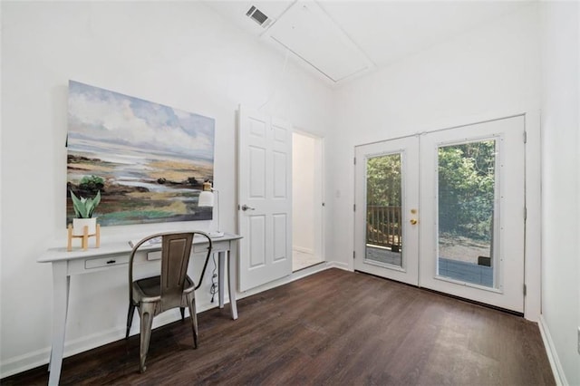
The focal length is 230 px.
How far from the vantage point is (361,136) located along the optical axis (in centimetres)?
363

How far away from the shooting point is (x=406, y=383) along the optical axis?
145 centimetres

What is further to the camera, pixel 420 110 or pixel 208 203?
pixel 420 110

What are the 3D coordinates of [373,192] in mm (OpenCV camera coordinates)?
(1280, -7, 3482)

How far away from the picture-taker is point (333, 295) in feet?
9.07

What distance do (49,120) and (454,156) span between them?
3878 mm

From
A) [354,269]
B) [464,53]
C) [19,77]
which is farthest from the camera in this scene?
[354,269]

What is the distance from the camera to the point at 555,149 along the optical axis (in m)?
1.65

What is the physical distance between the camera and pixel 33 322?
1588 mm

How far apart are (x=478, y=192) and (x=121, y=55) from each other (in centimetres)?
381

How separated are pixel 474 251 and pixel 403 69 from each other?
254cm

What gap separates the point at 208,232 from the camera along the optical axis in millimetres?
2373

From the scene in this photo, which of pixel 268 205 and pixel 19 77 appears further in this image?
pixel 268 205

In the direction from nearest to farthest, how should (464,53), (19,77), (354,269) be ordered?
1. (19,77)
2. (464,53)
3. (354,269)

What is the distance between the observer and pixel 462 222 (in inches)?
105

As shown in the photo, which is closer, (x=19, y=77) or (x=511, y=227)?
(x=19, y=77)

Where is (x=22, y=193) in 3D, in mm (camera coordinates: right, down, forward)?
(-1819, 3, 1549)

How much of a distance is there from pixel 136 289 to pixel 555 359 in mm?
2999

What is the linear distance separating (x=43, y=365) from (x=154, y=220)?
3.85ft

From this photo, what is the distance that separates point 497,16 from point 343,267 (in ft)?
12.1

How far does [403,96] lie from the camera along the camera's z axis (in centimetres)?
320

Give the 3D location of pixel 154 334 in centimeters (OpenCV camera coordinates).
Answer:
(-116, 121, 195)

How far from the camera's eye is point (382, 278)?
3322 mm
